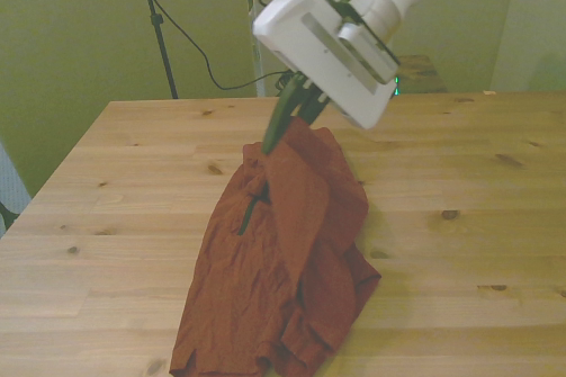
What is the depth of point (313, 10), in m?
0.48
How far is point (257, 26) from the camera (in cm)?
46.3
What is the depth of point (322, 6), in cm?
47.3
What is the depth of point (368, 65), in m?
0.53
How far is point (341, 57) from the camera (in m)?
0.51
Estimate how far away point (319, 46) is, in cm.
49.3
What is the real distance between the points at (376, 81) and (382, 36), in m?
0.06
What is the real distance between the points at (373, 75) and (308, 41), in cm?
10.2
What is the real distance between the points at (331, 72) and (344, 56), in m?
0.03
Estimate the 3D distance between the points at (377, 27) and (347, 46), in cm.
4.1
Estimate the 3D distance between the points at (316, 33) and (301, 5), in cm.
3.8
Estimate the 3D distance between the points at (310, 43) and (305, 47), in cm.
0.8
